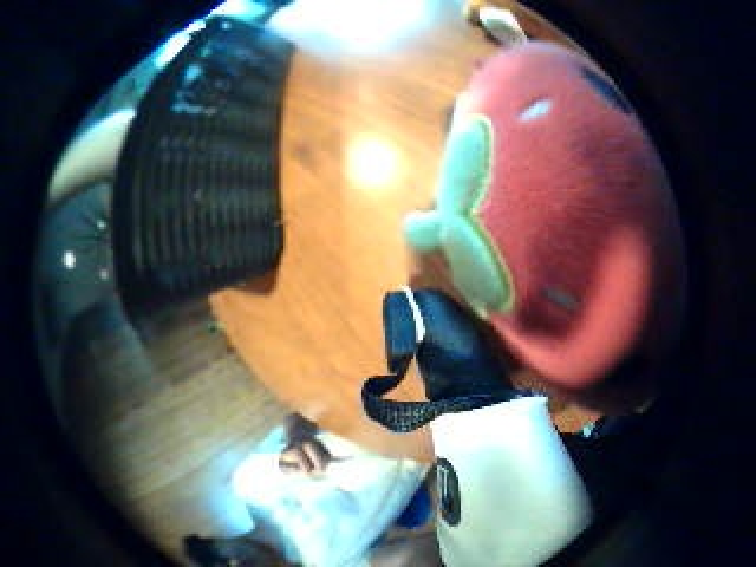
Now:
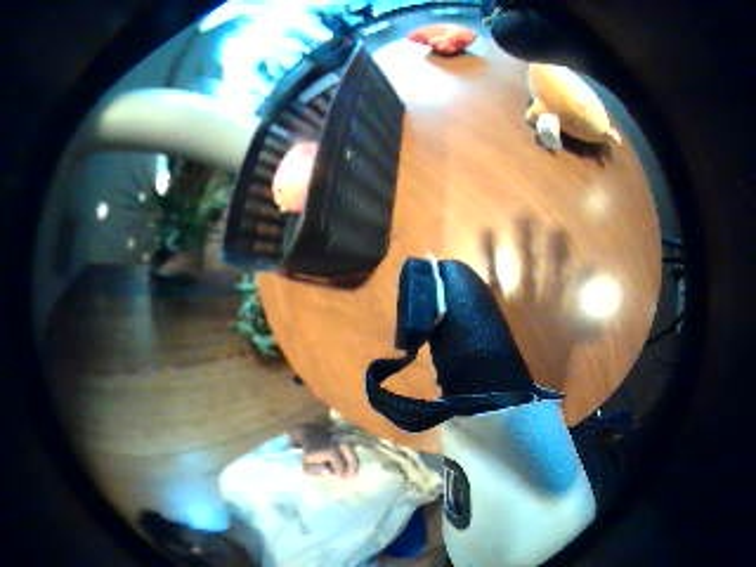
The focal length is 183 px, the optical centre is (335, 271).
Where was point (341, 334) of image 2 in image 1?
[276, 341]
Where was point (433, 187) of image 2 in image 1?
[320, 138]
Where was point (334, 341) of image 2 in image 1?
[274, 348]
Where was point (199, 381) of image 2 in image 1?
[196, 391]
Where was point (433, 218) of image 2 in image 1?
[326, 187]
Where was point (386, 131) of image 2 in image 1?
[238, 81]
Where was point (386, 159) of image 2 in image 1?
[243, 120]
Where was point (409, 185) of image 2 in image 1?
[290, 144]
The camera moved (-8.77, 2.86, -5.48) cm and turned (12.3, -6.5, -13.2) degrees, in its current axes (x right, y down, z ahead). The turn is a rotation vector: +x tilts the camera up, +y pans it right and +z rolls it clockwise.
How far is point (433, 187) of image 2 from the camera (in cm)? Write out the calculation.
Same point in image 1: (320, 138)
Lens distortion: too large to triangulate
Estimated depth ≈ 17.7 cm
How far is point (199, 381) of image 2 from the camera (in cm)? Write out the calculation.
Same point in image 1: (196, 391)
Lens distortion: too large to triangulate
Estimated depth ≈ 64.4 cm
